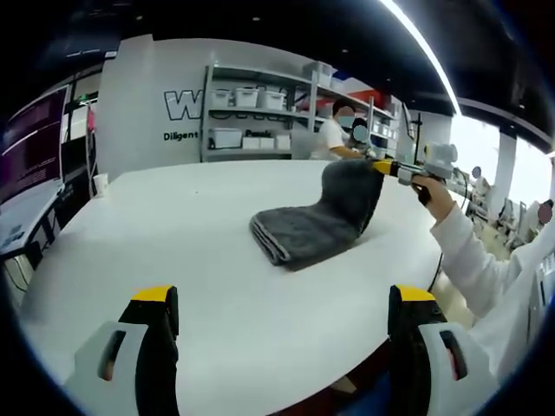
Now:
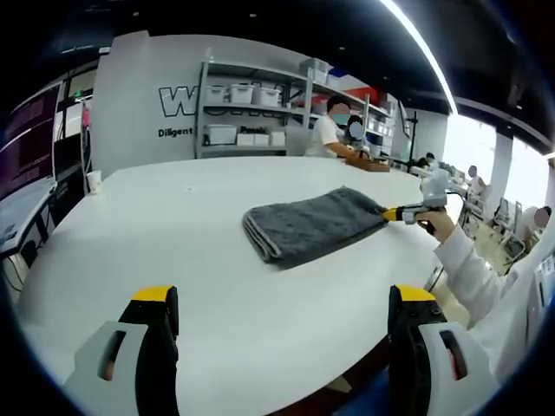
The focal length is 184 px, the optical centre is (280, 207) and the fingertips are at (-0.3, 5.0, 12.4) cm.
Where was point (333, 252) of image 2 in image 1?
[338, 254]
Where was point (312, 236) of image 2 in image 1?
[319, 239]
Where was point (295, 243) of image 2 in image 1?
[302, 246]
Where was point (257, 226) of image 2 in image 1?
[264, 230]
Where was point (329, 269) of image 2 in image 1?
[334, 271]
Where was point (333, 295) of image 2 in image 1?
[338, 297]
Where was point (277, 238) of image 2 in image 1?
[285, 241]
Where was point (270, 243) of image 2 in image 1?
[279, 247]
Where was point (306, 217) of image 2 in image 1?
[312, 220]
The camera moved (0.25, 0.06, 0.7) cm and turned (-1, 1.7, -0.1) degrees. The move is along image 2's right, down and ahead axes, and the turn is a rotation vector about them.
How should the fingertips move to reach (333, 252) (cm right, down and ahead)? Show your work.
In image 1: (338, 254)
Lens distortion: small
Without the rotation = (338, 254) rotated by (1, -1.7, 0.1) degrees = (332, 250)
Shift in y = 250 - 252 = -2 px, too small to triangulate
Estimated depth ~ 31.8 cm
Right of the camera ~ 9.6 cm
Down from the camera ~ 8.1 cm
Offset = (right, down, depth) - fingertips = (9.6, 8.1, 31.8) - (-0.3, 5.0, 12.4) = (9.9, 3.1, 19.4) cm
Would the fingertips close on that exact spot? no
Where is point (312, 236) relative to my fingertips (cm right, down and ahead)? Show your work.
In image 1: (319, 239)
Lens distortion: small
Without the rotation = (319, 239) rotated by (1, -1.7, 0.1) degrees = (313, 236)
Shift in x = 313 - 312 = 1 px, too small to triangulate
Estimated depth ~ 31.6 cm
Right of the camera = (x - centre x) * depth / focal length = (312 - 280) * 31.6 / 184 = 5.5 cm
Down from the camera = (y - centre y) * depth / focal length = (236 - 207) * 31.6 / 184 = 5.0 cm
Offset = (right, down, depth) - fingertips = (5.5, 5.0, 31.6) - (-0.3, 5.0, 12.4) = (5.8, 0.0, 19.2) cm
Would the fingertips close on that exact spot? no
